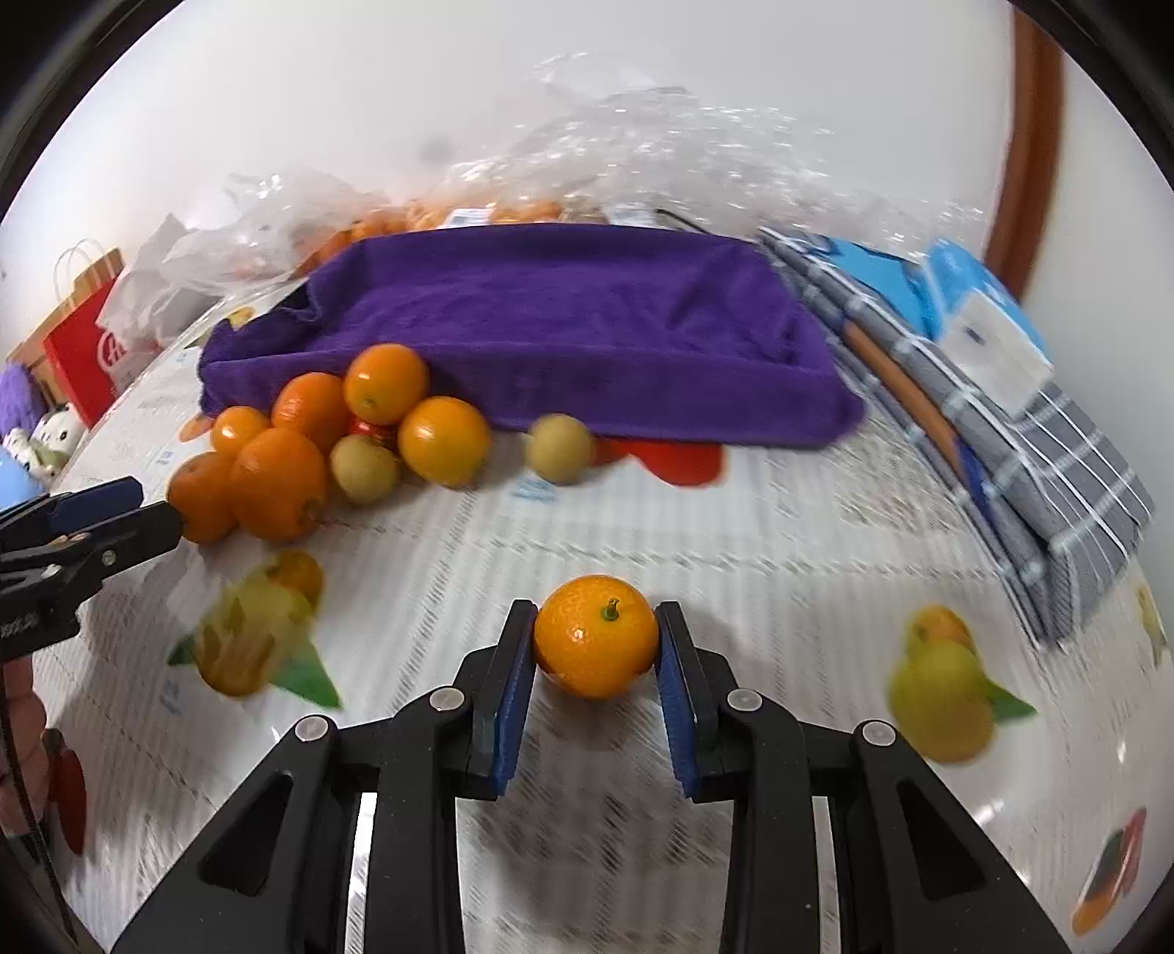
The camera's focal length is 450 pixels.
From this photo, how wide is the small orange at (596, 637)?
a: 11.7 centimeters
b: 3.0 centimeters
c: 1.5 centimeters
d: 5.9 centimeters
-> b
